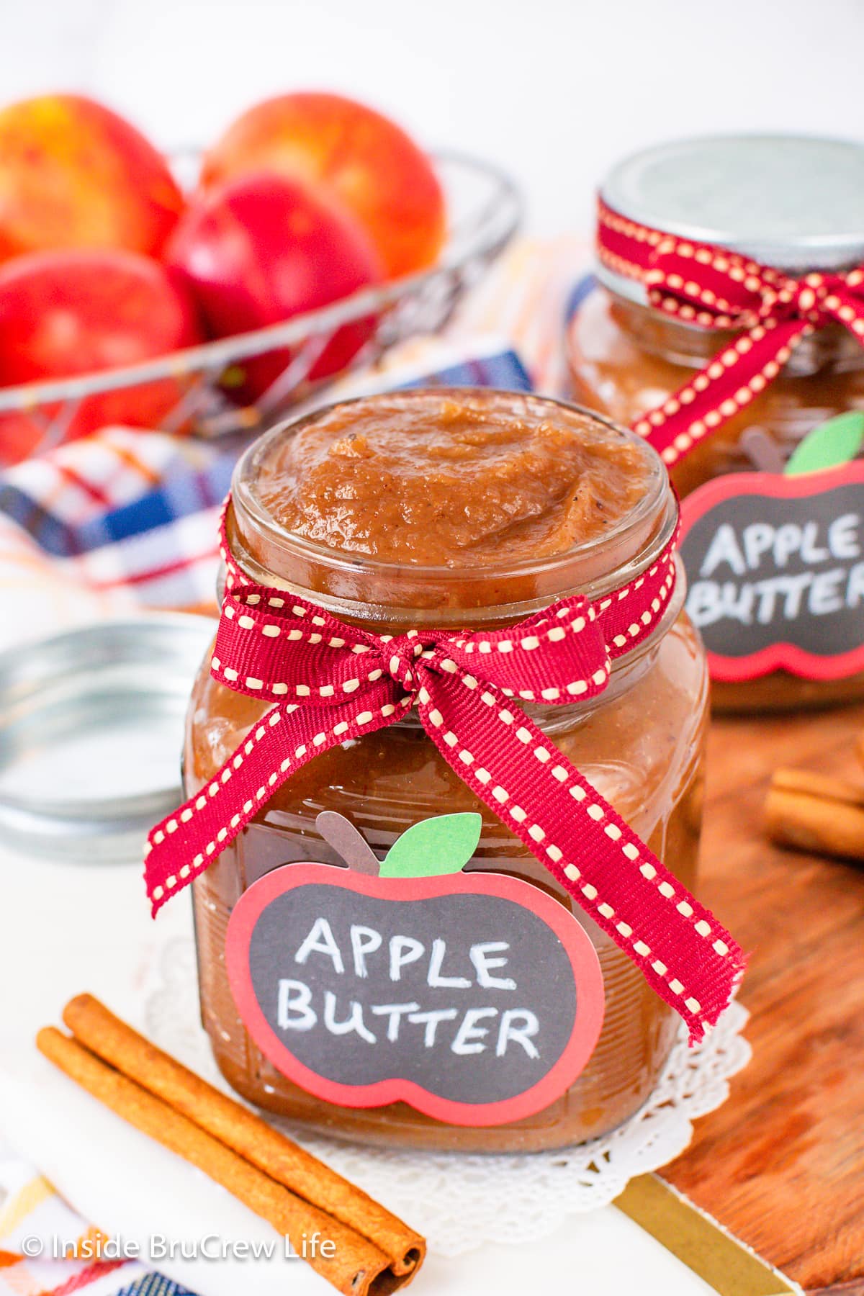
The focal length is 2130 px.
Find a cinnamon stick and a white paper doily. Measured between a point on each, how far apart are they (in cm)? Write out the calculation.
Cinnamon stick: at (243, 1132), depth ≈ 35.2 cm
White paper doily: at (487, 1182), depth ≈ 35.3 cm
Offset in the image plane ≈ 4.1 cm
Depth offset = 35.3 - 35.2 = 0.1 cm
Total distance = √(offset in the image plane² + depth offset²) = √(4.1² + 0.1²) = 4.1 cm
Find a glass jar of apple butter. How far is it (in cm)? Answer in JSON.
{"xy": [460, 565], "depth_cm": 31.8}
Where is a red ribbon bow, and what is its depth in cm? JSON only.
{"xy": [471, 740], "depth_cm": 31.6}
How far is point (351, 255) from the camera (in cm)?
59.4
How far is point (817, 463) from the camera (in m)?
0.431
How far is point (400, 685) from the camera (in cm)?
31.9
